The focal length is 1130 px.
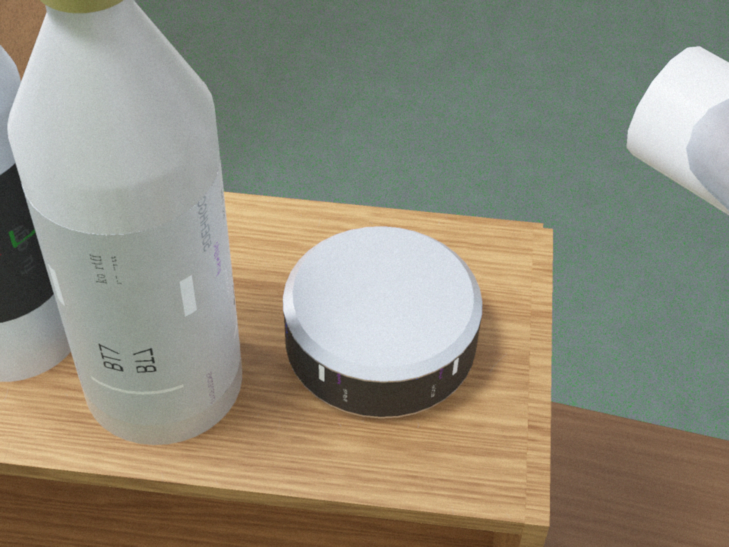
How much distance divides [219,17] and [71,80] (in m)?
2.248

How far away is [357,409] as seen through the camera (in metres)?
0.472

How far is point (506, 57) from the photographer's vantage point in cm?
244.8

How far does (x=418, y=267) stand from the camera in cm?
48.9

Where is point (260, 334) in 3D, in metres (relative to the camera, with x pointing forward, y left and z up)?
(0.508, 0.047, -0.027)

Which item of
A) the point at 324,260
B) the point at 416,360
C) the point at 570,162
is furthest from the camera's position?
the point at 570,162

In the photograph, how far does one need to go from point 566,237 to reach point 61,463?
1724 mm

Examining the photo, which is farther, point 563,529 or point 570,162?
point 570,162

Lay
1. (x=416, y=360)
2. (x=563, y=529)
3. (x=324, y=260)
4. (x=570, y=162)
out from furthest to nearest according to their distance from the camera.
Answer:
(x=570, y=162), (x=563, y=529), (x=324, y=260), (x=416, y=360)

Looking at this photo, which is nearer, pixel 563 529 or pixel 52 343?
pixel 52 343

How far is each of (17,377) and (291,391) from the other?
0.118 m

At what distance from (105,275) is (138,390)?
0.068 metres

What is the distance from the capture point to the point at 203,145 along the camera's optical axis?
1.213ft

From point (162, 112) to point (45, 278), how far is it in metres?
0.134

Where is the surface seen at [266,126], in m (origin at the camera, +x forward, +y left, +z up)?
(2.288, 0.199, 0.298)

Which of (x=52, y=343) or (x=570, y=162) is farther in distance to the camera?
(x=570, y=162)

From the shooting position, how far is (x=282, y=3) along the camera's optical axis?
8.392 feet

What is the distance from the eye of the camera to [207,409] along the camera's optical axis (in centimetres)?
46.4

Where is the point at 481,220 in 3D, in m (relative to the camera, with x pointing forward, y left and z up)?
(0.556, -0.058, 0.026)

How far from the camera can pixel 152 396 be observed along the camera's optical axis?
1.451 ft

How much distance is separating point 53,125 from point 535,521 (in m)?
0.240

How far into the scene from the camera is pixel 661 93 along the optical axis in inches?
20.80

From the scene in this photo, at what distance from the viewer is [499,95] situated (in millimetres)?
2366
